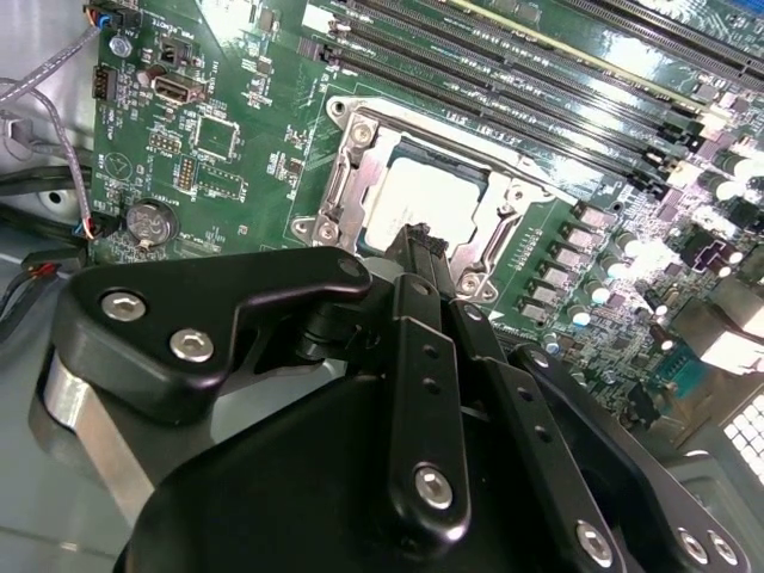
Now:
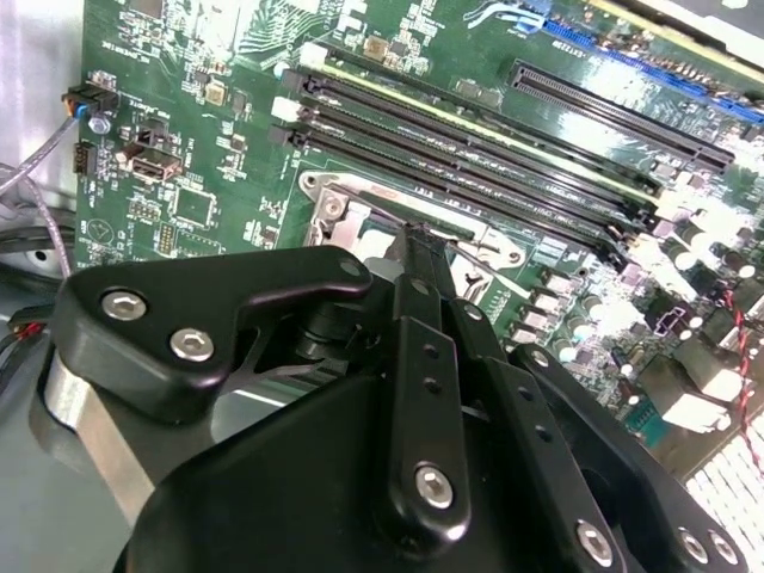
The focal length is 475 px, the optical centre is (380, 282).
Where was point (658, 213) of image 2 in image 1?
[703, 133]
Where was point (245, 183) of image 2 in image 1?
[270, 110]
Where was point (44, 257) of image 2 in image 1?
[59, 199]
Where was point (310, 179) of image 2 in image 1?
[339, 105]
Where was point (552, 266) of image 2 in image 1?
[586, 200]
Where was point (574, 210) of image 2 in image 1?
[612, 137]
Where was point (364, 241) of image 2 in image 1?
[393, 171]
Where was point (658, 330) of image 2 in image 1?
[696, 266]
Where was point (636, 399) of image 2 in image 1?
[670, 344]
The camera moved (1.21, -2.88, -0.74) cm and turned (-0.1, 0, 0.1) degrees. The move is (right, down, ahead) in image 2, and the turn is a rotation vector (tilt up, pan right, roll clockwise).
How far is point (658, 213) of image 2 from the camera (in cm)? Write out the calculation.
Match in image 1: (703, 133)
Lens distortion: small
Without the rotation = (703, 133) rotated by (0.1, 0, -0.1) degrees = (703, 132)
Shift in y = 132 − 213 = -81 px
Pixels from centre = 132 − 282 = -150 px
Depth = (focal length × move down − pixels from centre × move ahead) / shift = (475 × (-2.88) − (-150) × (-0.74)) / (-81) = (-1368 − 111) / (-81) = -1479 / (-81) = 18.3 cm
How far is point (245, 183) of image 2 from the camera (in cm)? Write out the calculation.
Match in image 1: (270, 110)
Lens distortion: small
Without the rotation = (270, 110) rotated by (0.1, 0, -0.1) degrees = (270, 109)
Shift in y = 109 − 183 = -74 px
Pixels from centre = 109 − 282 = -173 px
Depth = (focal length × move down − pixels from centre × move ahead) / shift = (475 × (-2.88) − (-173) × (-0.74)) / (-74) = (-1368 − 128.02) / (-74) = -1496.02 / (-74) = 20.2 cm
